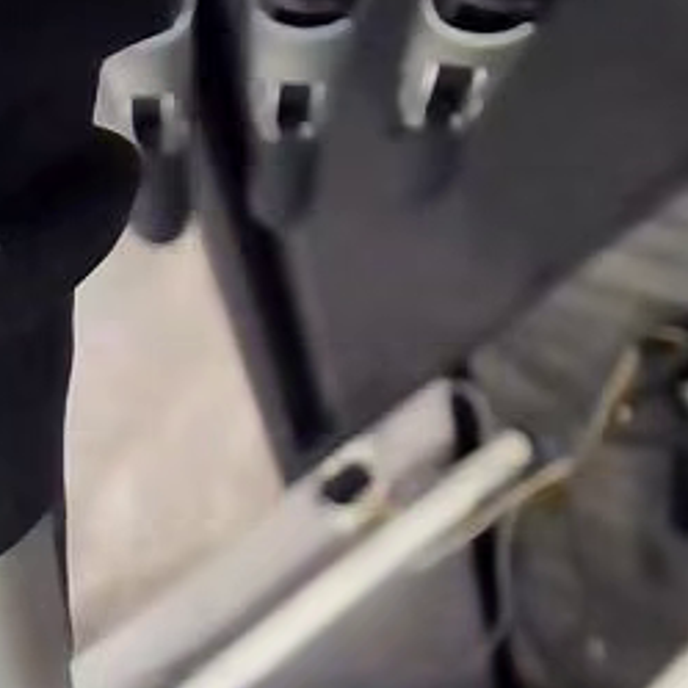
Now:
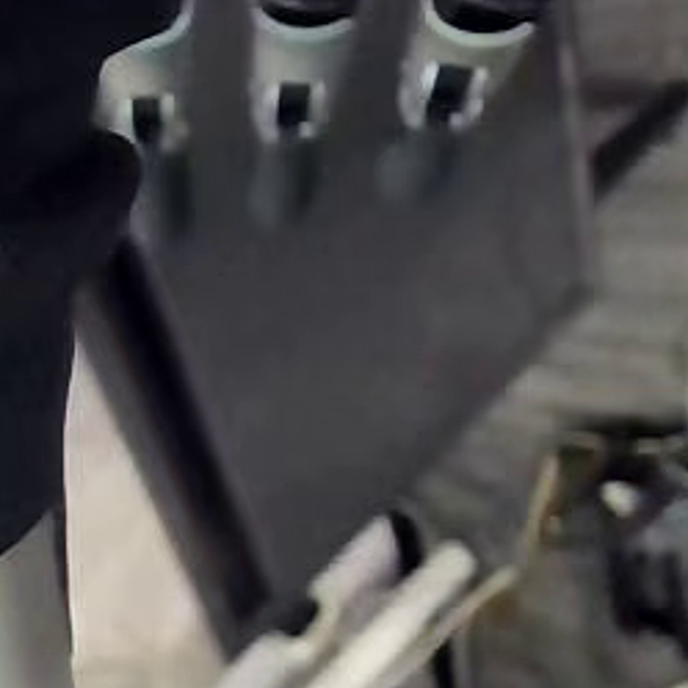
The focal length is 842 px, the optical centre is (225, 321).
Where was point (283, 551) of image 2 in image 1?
[347, 384]
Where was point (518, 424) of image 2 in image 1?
[600, 313]
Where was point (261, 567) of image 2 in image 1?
[324, 400]
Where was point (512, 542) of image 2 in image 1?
[575, 434]
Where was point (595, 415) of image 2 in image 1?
[687, 308]
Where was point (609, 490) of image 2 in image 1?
out of view
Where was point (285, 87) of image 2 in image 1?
on the gripper
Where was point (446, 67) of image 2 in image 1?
on the gripper
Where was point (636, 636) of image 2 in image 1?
out of view
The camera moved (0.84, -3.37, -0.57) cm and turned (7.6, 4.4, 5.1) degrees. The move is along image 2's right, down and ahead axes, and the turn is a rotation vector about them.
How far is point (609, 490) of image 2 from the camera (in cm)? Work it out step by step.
Same point in image 1: out of view, so can't triangulate
Depth ≈ 91.5 cm
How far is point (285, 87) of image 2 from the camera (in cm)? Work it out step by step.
Same point in image 1: it moves with the camera, so can't triangulate
Depth ≈ 16.7 cm
